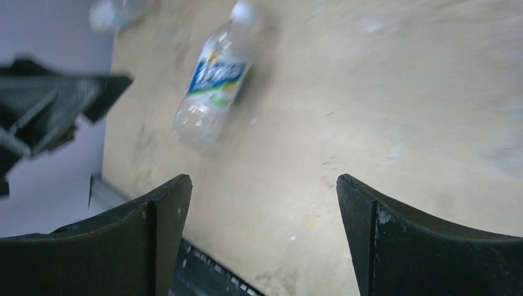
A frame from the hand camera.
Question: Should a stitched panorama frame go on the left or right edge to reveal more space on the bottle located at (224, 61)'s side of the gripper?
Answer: left

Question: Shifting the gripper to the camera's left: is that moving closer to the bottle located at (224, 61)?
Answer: yes

